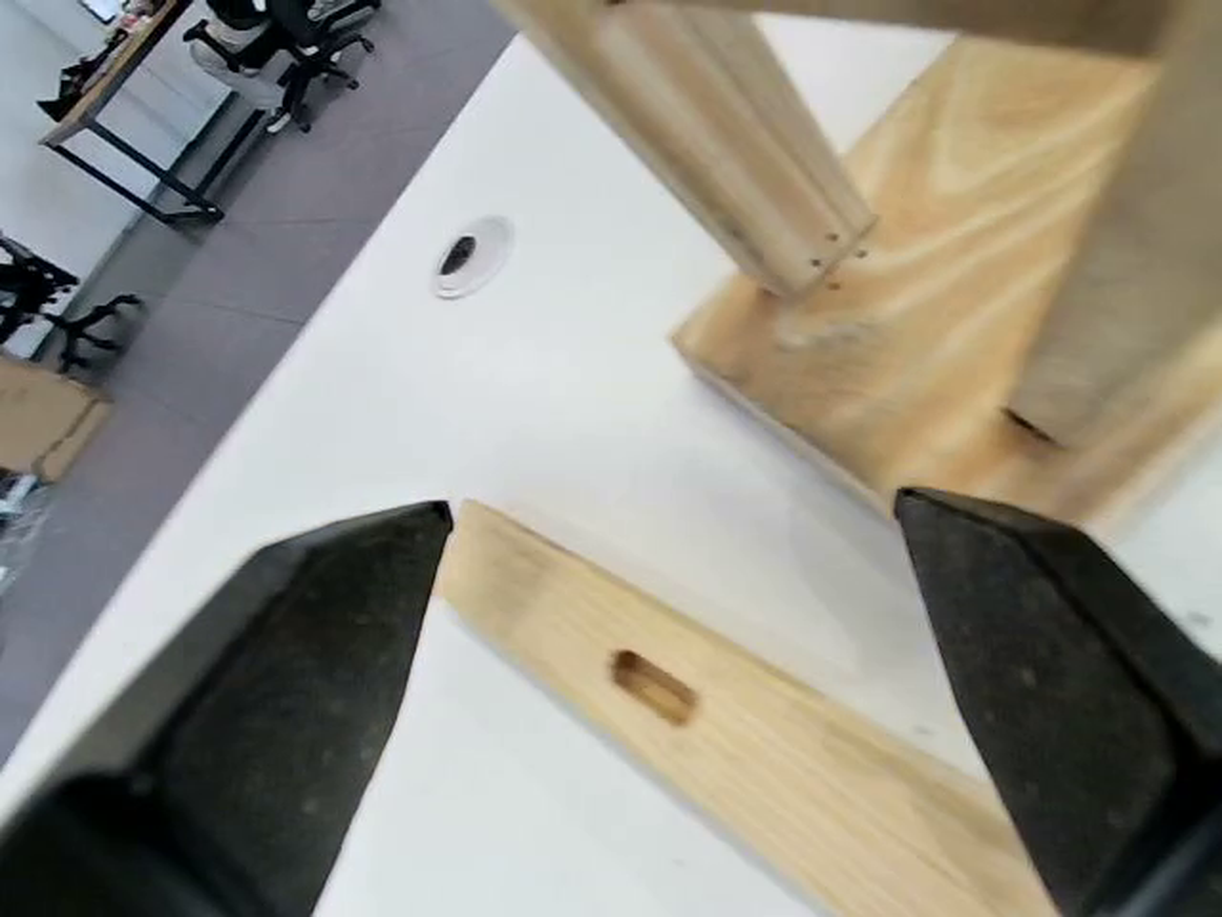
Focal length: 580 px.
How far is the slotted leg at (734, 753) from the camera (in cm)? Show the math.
True size ≈ 4.1 cm
Opposite edges: (702, 812), (780, 672)
Size in the image = sqrt((780 - 702)^2 + (812 - 672)^2) = 160 px
Depth = focal length * true size / size in the image = 580 * 4.1 / 160 = 14.9 cm
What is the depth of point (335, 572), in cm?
6.7
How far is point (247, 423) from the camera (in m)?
0.394
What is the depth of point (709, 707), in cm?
16.1
